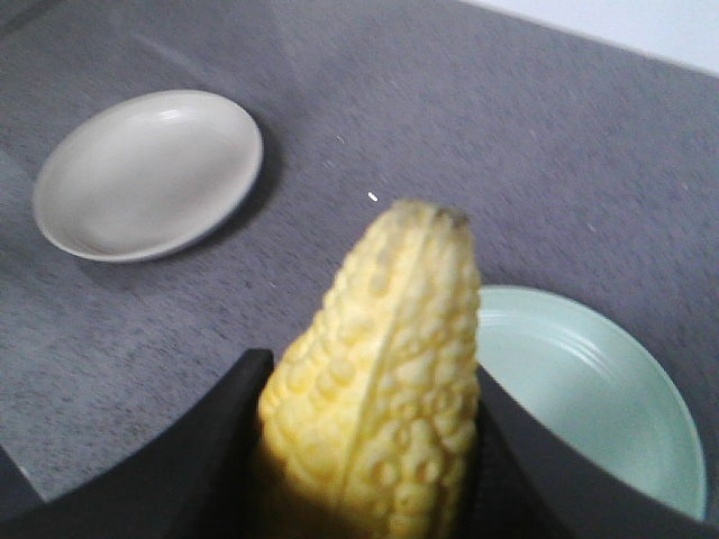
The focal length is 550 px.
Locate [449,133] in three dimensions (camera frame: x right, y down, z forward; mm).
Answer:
(81, -106, 498)

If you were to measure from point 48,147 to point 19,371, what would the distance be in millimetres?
249

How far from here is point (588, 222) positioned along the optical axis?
0.424 metres

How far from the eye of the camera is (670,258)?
399mm

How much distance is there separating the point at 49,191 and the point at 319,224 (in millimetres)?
243

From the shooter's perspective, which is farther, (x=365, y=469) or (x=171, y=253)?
(x=171, y=253)

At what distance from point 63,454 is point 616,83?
0.535 metres

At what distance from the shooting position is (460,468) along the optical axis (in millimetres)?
84

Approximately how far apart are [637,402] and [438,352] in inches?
11.90

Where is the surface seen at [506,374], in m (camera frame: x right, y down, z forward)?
(0.094, 0.079, 0.357)

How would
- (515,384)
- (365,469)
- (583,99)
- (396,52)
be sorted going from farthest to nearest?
(396,52) → (583,99) → (515,384) → (365,469)

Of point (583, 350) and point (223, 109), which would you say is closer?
point (583, 350)

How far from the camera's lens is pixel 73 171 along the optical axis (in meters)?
0.514

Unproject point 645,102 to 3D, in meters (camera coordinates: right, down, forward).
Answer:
(0.250, -0.130, 0.490)

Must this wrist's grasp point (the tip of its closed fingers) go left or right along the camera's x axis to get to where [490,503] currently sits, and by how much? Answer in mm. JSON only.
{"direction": "right", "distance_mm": 19}

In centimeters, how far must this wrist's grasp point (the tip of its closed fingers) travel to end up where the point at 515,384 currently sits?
25.8

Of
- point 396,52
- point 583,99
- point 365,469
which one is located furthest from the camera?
point 396,52

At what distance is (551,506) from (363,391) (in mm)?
28

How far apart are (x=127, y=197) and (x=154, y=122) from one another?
0.296ft

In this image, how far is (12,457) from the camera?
14.83 inches

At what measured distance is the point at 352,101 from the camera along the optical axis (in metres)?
0.541

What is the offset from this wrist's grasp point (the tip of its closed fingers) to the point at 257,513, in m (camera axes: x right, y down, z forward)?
(-0.016, 0.011, -0.032)

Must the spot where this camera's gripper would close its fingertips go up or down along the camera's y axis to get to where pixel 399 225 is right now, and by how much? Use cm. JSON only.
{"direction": "up", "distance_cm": 3.4}

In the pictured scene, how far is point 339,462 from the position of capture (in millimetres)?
79

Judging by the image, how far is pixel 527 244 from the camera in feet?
1.373

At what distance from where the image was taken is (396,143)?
0.500 metres

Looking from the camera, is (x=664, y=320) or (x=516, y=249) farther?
(x=516, y=249)
